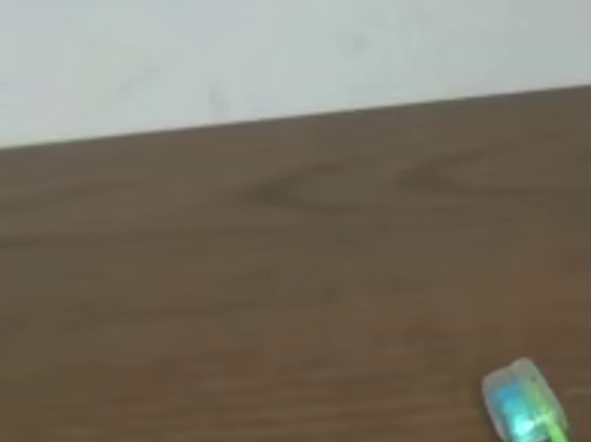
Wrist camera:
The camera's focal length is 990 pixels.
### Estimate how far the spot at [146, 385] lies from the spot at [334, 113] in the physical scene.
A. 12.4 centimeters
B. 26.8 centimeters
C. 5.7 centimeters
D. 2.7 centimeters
B. 26.8 centimeters

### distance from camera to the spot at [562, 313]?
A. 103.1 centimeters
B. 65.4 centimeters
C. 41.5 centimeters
C. 41.5 centimeters

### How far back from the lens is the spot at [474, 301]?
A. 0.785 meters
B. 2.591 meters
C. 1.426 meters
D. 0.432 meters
D. 0.432 meters

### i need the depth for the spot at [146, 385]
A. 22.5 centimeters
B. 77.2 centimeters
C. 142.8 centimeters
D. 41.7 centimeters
D. 41.7 centimeters

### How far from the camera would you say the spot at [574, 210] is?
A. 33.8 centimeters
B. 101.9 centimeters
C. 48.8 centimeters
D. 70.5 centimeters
C. 48.8 centimeters

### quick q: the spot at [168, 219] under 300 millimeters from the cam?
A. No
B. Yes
A. No

